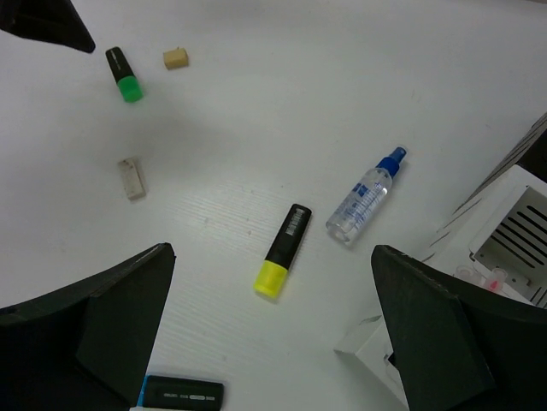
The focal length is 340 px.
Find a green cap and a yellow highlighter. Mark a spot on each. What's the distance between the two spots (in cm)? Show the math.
Green cap: at (130, 89), depth ≈ 45.5 cm
Yellow highlighter: at (270, 280), depth ≈ 34.4 cm
Gap in the image plane ≈ 30.1 cm
Depth gap = 45.5 − 34.4 = 11.1 cm
Straight-line distance = √(gap in the image plane² + depth gap²) = √(30.1² + 11.1²) = 32.1 cm
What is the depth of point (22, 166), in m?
0.437
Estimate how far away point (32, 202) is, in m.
0.415
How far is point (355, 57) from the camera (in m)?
0.467
